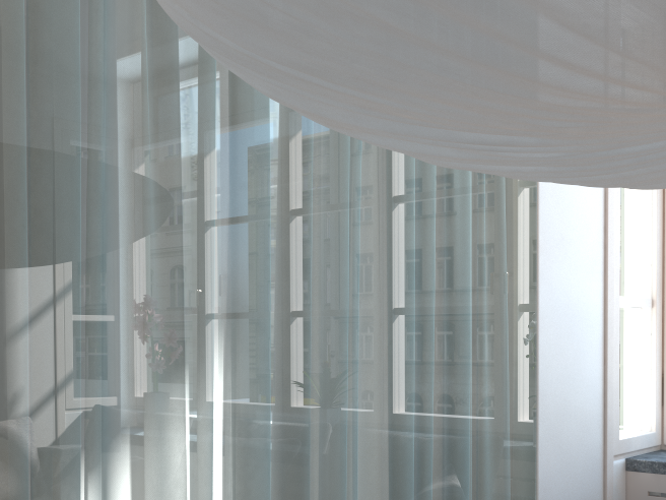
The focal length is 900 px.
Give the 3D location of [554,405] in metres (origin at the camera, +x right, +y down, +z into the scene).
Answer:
(0.69, 0.48, 2.73)

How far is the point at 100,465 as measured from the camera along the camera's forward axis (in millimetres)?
1545

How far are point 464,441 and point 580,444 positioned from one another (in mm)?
674

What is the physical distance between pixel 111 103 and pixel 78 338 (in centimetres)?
41

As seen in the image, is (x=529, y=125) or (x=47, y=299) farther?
(x=47, y=299)

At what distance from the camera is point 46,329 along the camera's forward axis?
1.50 metres

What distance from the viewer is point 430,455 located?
224cm

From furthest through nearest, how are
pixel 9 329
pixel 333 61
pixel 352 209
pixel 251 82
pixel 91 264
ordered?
pixel 352 209 > pixel 91 264 > pixel 9 329 > pixel 251 82 > pixel 333 61

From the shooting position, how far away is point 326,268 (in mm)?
2004

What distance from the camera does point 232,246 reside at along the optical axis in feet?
5.93

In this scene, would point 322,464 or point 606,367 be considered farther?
point 606,367

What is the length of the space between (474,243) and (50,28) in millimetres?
1274

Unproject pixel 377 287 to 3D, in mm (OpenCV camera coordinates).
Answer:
(105, 88, 2129)

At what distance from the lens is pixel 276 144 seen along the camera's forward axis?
192cm

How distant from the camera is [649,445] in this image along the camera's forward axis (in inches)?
127

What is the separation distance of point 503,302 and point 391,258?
1.69 ft

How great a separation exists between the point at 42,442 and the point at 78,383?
0.38ft

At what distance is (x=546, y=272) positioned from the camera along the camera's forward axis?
2.73m

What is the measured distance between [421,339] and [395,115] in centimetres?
136

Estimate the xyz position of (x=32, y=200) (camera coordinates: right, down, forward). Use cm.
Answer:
(-48, -8, 150)

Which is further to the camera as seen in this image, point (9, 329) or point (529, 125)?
point (9, 329)

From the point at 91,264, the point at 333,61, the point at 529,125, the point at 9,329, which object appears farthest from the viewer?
the point at 91,264

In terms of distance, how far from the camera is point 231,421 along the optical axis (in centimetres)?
177
